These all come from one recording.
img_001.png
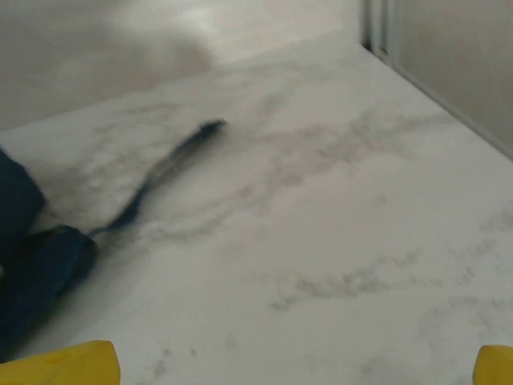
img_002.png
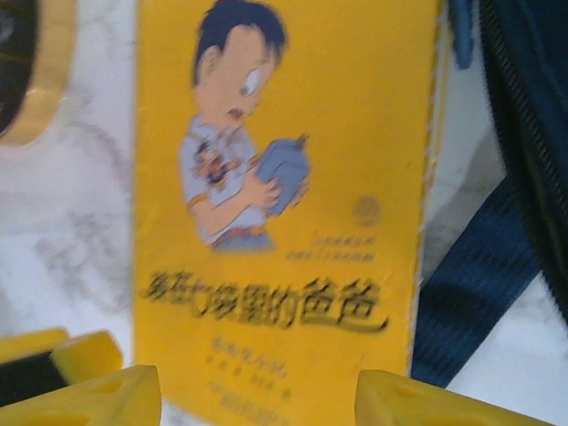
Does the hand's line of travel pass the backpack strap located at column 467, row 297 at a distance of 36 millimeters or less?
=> no
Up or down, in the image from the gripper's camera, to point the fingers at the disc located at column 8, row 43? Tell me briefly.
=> Up.
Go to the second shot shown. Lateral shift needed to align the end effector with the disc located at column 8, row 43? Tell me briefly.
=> Around 155 millimeters left.
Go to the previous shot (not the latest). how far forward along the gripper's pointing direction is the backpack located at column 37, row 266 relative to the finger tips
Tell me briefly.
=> 118 millimeters.
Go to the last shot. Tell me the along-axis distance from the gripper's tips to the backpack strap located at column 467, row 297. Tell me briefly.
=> 48 millimeters along the approach axis.
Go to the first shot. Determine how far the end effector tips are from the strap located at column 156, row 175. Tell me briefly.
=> Something like 262 millimeters.
